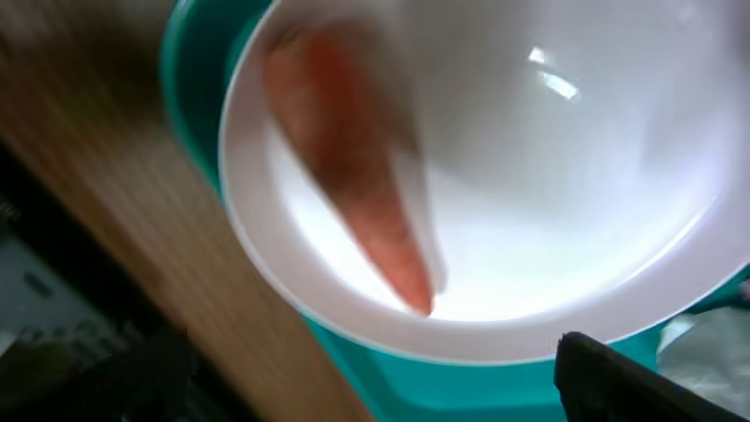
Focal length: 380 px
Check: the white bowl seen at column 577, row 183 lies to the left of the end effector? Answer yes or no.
no

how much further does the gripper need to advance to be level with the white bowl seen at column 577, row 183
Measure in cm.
6.4 centimeters.

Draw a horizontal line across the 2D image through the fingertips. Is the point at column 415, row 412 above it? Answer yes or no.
No.

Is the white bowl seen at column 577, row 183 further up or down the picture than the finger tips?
Up.

